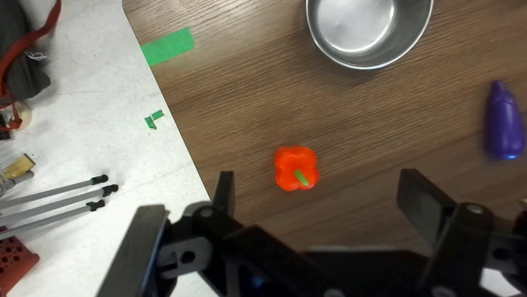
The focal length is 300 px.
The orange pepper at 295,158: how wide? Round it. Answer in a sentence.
I'd say 4 centimetres.
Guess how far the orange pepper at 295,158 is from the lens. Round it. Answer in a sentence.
I'd estimate 33 centimetres.
